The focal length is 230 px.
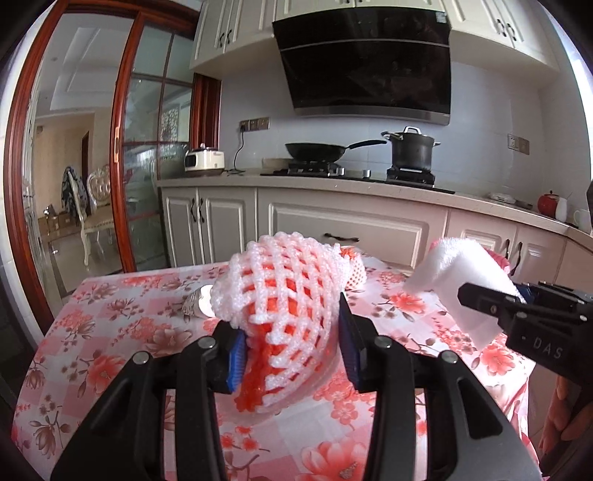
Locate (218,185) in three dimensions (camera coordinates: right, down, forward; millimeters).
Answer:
(-360, -274, 1008)

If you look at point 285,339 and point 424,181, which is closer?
point 285,339

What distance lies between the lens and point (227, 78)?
146.3cm

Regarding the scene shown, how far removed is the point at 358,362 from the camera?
7.0 cm

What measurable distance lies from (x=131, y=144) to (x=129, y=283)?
4.024 feet

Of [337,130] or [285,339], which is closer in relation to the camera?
[285,339]

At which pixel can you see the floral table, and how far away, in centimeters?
(111, 333), 26.9 centimeters

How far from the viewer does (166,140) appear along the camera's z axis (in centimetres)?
138.3

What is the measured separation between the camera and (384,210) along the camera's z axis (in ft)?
2.421

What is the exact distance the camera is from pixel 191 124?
1501 mm

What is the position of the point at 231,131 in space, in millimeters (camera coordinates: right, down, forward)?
(-497, -870, 1583)

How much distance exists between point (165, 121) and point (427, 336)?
1871 mm

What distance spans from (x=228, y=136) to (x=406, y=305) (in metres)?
1.715

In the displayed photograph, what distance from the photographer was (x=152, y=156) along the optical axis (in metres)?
1.309

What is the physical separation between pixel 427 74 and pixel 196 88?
1.643m

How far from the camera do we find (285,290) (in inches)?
3.88

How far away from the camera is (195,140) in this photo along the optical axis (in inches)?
61.20

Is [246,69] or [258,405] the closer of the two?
[258,405]
